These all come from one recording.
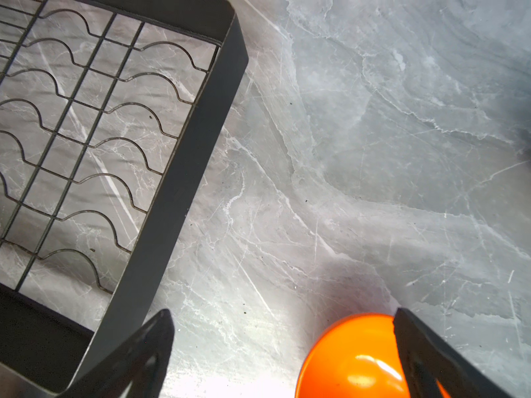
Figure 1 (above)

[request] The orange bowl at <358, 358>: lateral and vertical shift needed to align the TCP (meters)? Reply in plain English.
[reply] Just 0.061 metres right and 0.102 metres down.
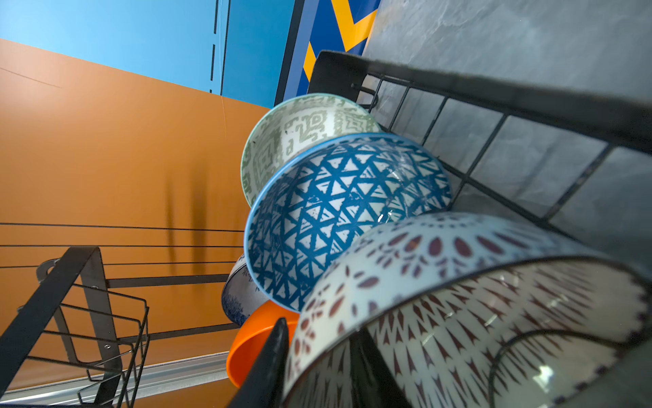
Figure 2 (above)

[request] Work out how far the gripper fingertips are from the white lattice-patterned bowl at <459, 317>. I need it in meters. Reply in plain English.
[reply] approx 0.078 metres
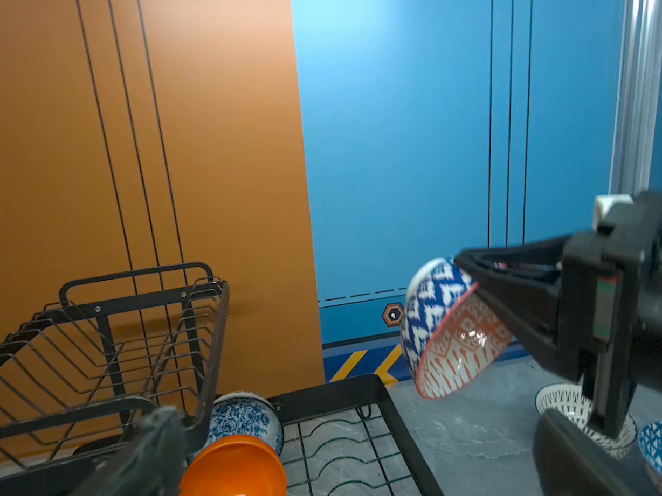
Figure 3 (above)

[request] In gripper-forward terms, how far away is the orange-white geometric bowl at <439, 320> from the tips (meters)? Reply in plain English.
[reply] About 0.112 metres.
